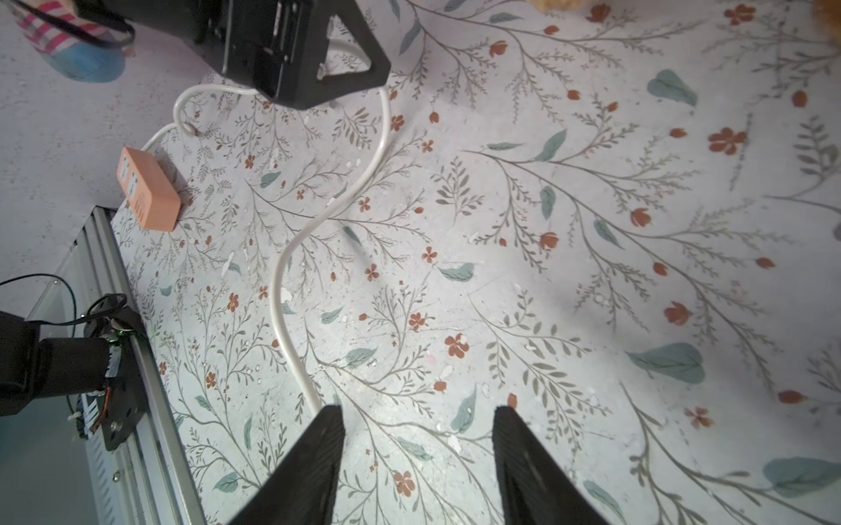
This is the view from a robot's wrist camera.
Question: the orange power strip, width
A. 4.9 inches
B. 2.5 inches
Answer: B. 2.5 inches

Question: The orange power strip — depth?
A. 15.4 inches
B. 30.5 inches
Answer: A. 15.4 inches

